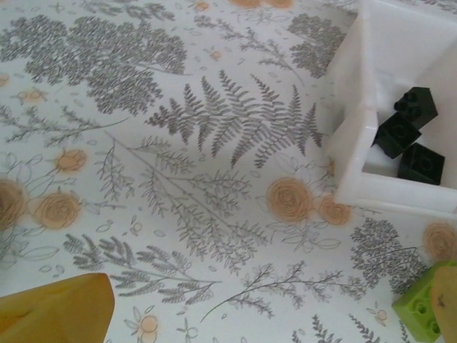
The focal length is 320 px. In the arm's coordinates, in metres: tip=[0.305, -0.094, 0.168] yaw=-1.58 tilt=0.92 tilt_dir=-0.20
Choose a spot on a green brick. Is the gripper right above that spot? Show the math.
Green brick: pixel (413, 308)
Where the gripper would land: (217, 307)
Gap right in the image ≈ 0.145 m
Gap up in the image ≈ -0.002 m
Image right, in the arm's axes = (cos(yaw), sin(yaw)) = (cos(-1.58), sin(-1.58)) = (-0.009, -1.000)
Image up, in the arm's axes = (-sin(yaw), cos(yaw)) = (1.000, -0.009)
Move = gap right × image right + gap up × image up = 0.145 × (-0.009, -1.000) + (-0.002) × (1.000, -0.009) = (-0.003, -0.145) m
Target = tip + move = (0.305, -0.094) + (-0.003, -0.145) = (0.302, -0.239) m
Distance to move = √((-0.003)² + (-0.145)²) = 0.145 m
Lined up (within 0.02 m)? 0.145 ≥ 0.02, so no
